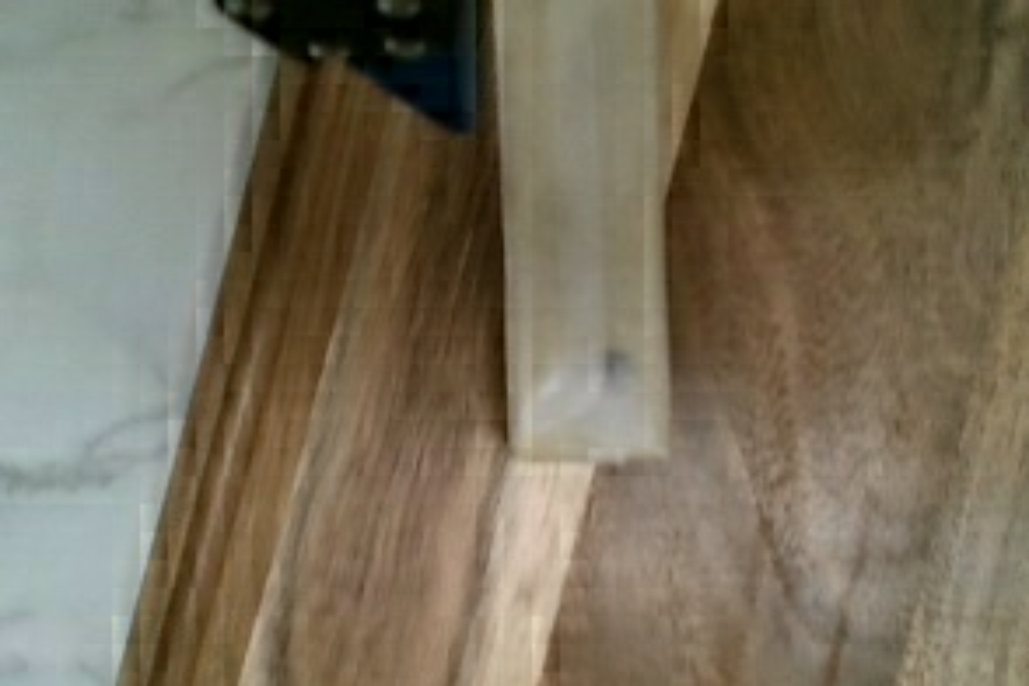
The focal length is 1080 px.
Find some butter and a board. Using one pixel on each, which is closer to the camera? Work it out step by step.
Butter: pixel (582, 225), depth: about 20.5 cm
Board: pixel (827, 579), depth: about 23.3 cm
Comparison: 20.5 < 23.3
Closer to the camera: butter
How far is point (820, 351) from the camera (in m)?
0.233
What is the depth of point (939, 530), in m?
0.231
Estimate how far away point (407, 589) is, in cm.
23.9
